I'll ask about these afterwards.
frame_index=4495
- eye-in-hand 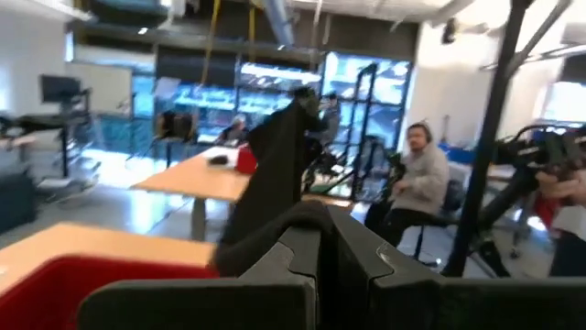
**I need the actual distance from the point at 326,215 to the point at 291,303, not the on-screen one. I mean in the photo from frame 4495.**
6.0 centimetres

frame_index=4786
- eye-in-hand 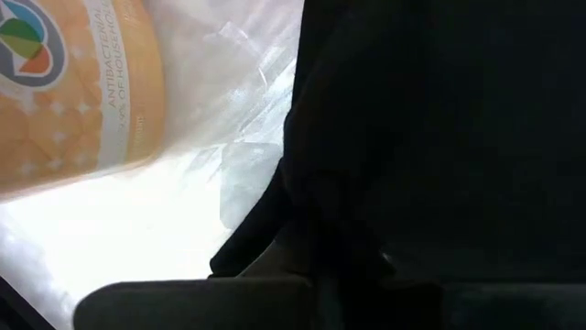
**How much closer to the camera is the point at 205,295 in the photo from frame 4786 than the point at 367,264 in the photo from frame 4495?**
2.8 centimetres

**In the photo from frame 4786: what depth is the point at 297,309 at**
3.6 centimetres

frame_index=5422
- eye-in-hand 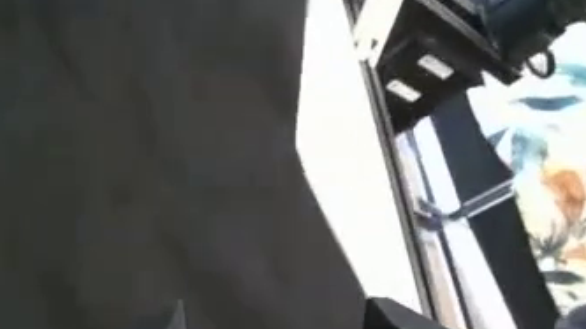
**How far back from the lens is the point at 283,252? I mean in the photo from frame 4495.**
6.9 centimetres

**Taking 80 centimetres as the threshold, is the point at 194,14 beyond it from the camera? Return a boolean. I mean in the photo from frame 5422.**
false

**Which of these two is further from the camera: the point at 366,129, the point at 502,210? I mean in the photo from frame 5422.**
the point at 502,210

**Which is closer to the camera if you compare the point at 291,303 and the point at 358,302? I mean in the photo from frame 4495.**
the point at 291,303

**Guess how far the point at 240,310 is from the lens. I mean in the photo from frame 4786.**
3.6 centimetres

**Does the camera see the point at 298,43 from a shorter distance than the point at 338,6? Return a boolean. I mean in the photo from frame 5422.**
true

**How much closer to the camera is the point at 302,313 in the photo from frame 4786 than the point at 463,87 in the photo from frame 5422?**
66.6 centimetres

